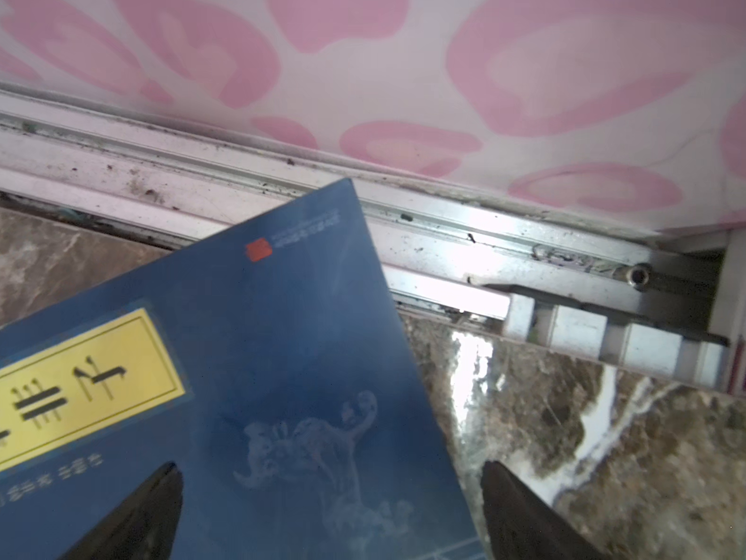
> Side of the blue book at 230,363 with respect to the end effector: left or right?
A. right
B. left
B
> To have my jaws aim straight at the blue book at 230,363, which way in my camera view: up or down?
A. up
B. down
A
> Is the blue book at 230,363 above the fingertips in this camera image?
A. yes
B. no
A
